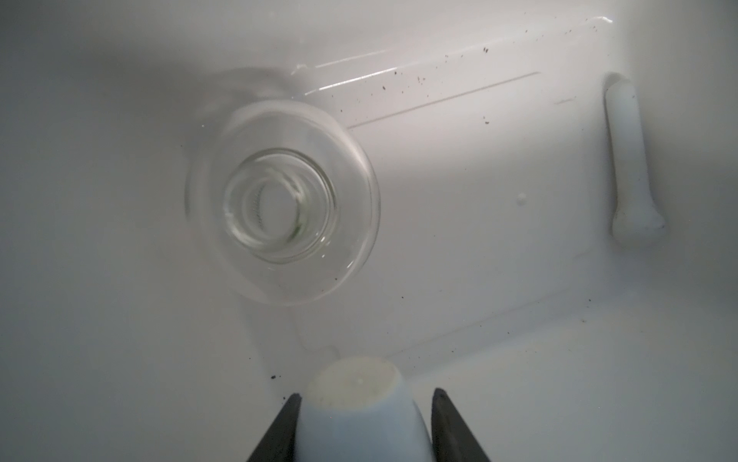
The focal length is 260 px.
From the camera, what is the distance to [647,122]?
0.16 m

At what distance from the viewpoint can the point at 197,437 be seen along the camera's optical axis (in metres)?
0.16

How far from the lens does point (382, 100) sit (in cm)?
14.7

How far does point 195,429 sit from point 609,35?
0.34m

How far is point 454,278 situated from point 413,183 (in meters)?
0.07

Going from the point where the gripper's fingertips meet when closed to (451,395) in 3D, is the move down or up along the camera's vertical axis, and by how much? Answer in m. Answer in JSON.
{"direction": "down", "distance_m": 0.043}

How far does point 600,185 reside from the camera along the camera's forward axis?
17.6cm

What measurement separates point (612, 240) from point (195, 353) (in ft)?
0.94

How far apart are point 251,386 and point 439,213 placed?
15.6 centimetres

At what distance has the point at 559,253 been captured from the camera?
18.1 centimetres

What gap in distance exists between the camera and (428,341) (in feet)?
0.58

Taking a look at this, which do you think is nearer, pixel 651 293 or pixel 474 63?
pixel 474 63

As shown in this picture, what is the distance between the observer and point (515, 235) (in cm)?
17.4

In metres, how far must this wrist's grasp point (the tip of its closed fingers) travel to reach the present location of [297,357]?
0.08

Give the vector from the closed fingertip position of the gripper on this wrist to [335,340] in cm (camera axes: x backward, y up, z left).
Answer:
(-7.3, -0.1, 1.7)

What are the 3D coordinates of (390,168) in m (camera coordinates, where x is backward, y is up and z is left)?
(-0.154, 0.048, -0.016)

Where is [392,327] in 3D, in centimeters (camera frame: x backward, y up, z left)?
(-17.1, -4.5, -1.9)

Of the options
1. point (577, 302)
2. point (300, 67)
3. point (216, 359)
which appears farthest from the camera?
point (577, 302)

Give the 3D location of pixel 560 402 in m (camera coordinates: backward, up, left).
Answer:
(-0.202, -0.107, -0.155)

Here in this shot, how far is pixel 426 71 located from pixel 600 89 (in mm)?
116

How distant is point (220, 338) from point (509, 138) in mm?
211

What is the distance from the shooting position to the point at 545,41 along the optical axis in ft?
0.51

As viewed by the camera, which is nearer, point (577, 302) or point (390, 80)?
point (390, 80)

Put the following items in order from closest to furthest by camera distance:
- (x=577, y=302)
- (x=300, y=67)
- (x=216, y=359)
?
(x=300, y=67)
(x=216, y=359)
(x=577, y=302)

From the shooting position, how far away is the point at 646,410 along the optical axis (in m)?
0.21

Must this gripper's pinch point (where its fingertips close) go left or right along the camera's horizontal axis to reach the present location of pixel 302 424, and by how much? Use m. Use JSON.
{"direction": "left", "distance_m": 0.018}
